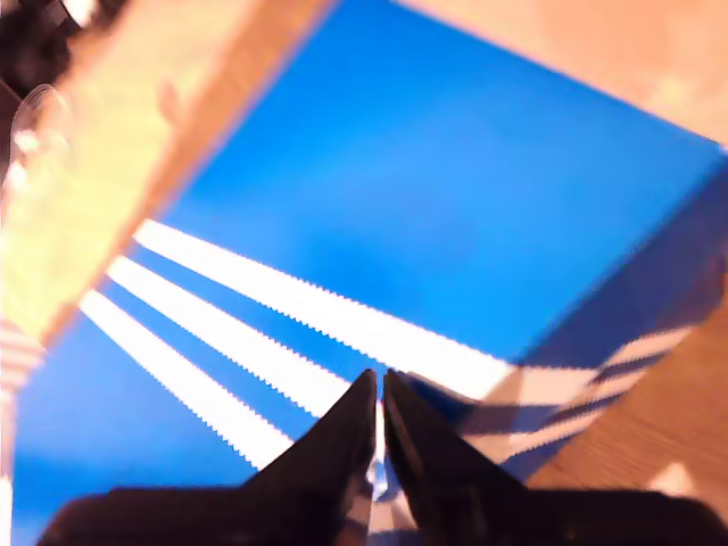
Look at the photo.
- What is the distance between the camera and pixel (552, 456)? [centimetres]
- Pixel (552, 456) sits about 23.1 cm away.
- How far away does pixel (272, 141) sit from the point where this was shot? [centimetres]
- Roughly 23.6 cm from the viewpoint.
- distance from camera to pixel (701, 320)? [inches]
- Close to 8.6 in.
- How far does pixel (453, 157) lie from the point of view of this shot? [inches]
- 6.9 in, roughly.
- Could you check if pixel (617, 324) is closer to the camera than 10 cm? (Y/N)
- N
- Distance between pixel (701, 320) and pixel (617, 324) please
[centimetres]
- Estimated: 8.9 cm.
